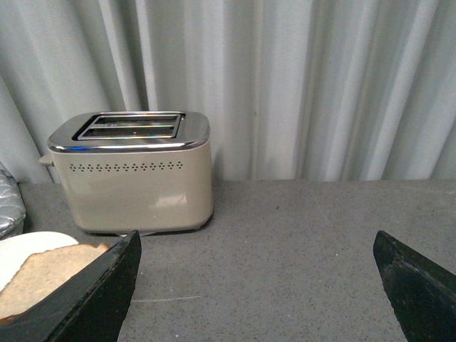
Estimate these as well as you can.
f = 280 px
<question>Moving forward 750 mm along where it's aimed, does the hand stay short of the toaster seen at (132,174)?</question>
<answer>No</answer>
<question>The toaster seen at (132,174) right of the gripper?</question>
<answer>No</answer>
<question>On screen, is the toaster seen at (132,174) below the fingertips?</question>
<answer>No</answer>
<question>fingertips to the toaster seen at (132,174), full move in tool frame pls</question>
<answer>157 mm left, 148 mm down, 300 mm forward</answer>
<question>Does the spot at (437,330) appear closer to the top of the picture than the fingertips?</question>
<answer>No</answer>
